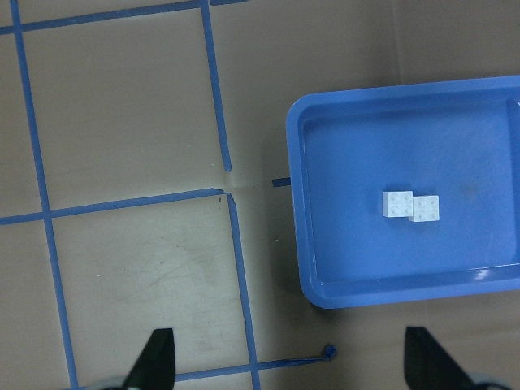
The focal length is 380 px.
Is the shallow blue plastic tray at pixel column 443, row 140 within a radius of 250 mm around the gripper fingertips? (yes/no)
No.
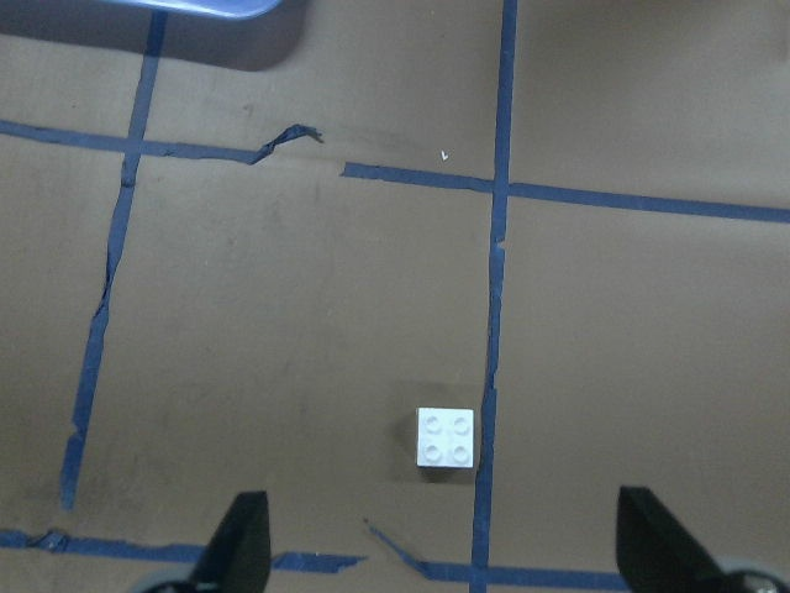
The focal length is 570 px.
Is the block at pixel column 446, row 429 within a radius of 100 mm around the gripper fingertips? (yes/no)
No.
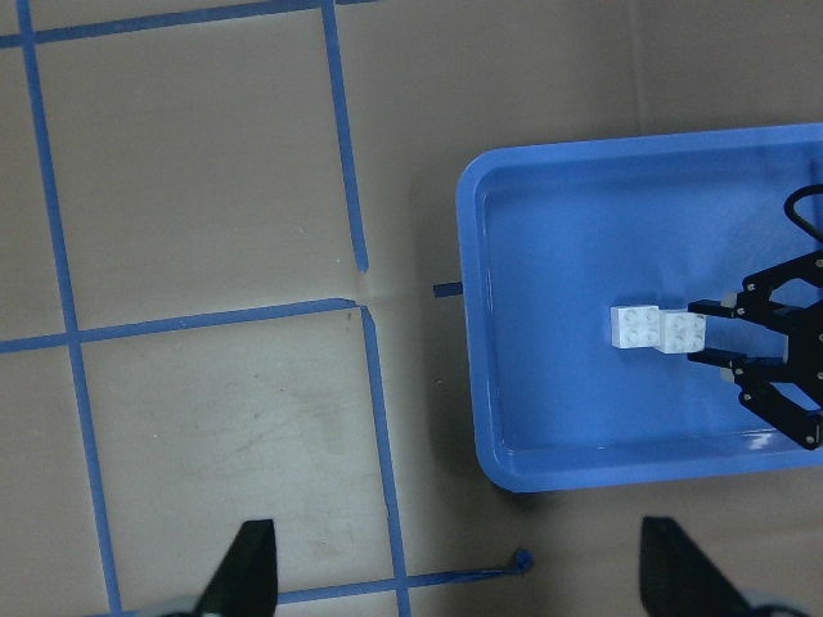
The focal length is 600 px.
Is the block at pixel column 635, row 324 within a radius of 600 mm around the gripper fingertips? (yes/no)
Yes.
